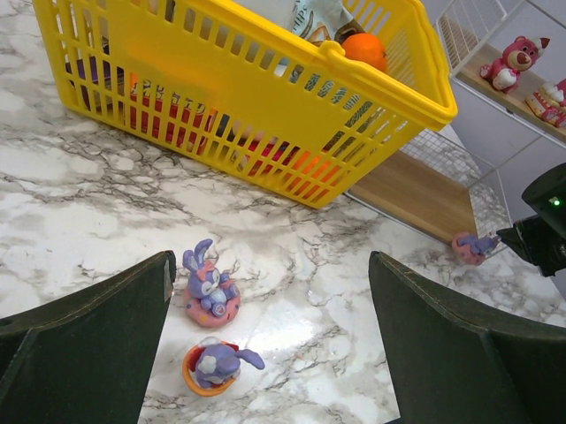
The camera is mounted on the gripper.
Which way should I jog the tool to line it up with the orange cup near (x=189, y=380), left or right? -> left
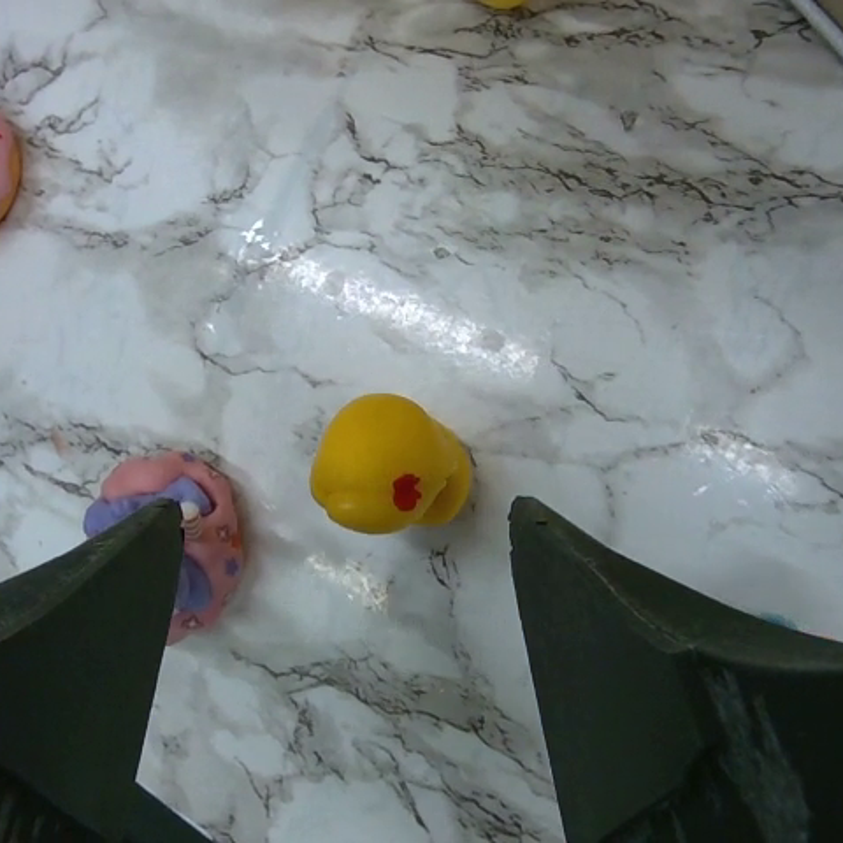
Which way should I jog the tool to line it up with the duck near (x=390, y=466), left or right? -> right
